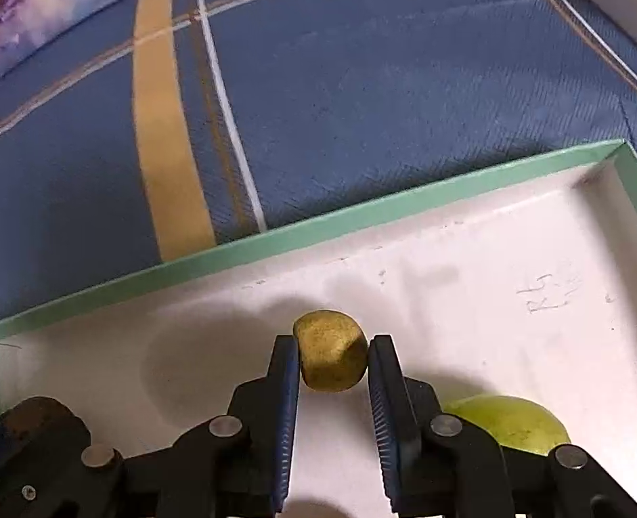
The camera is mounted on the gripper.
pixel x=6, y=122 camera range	21.4 cm
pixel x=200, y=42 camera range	19.4 cm
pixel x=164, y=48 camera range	19.8 cm
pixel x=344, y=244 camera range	14.5 cm
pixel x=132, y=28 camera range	21.3 cm
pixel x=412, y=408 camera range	8.6 cm
